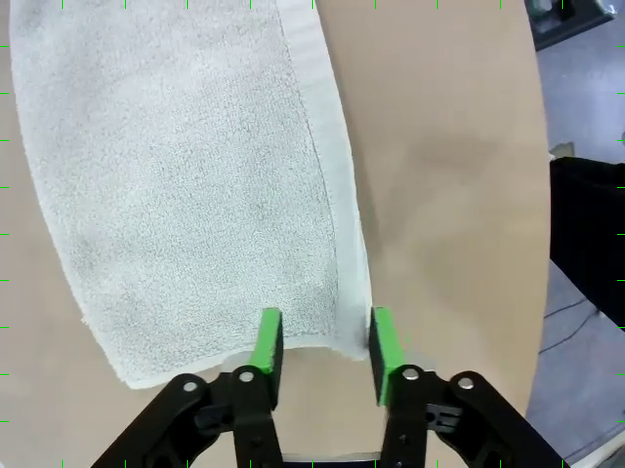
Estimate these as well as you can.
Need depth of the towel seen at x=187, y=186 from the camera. ~17.2cm.
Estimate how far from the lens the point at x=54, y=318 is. ~18.8cm.
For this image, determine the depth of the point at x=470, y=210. ~18.7cm.
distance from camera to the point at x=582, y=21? ~62.9cm.
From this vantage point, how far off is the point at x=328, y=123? ~16.7cm.
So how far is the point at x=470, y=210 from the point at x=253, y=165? ~12.1cm.
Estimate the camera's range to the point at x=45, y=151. ~15.8cm.
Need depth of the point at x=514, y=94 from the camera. ~16.9cm.
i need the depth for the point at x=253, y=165 ~17.2cm.
